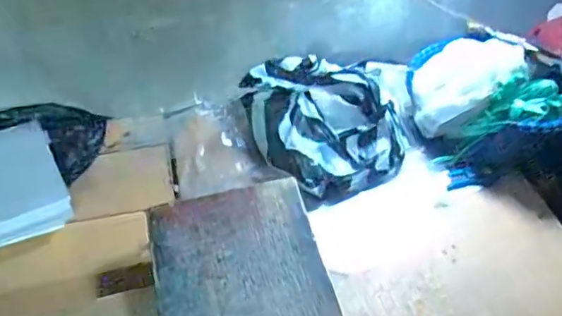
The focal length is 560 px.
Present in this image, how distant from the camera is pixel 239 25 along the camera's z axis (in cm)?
78.2

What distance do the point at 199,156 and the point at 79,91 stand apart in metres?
0.191

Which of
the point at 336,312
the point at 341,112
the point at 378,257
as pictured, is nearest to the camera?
the point at 336,312

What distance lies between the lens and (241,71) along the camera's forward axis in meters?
0.816

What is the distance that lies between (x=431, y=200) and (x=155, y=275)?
0.360m

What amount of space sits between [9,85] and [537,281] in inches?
28.32

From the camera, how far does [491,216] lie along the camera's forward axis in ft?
2.328

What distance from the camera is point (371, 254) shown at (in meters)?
0.671

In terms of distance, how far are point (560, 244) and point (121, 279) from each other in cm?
53.1

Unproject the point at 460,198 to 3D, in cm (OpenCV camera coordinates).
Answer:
(23.2, 5.2, 72.2)

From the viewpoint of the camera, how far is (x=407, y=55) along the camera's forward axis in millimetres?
823

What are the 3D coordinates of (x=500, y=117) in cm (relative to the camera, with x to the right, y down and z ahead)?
(27.8, -5.1, 70.8)

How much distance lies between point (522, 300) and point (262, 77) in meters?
0.433

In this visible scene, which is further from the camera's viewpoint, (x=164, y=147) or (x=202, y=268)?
(x=164, y=147)

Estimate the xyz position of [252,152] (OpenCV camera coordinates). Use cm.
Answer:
(-4.0, -0.7, 77.7)

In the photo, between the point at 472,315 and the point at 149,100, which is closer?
the point at 472,315

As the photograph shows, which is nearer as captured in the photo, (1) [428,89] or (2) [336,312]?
(2) [336,312]

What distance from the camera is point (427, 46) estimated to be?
2.632ft

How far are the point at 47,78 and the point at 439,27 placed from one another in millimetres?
543

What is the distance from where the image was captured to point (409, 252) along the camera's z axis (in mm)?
671

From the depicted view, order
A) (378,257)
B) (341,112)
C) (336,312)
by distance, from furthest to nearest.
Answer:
1. (341,112)
2. (378,257)
3. (336,312)

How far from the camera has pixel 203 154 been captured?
0.787 m

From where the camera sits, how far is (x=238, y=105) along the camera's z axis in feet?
2.711
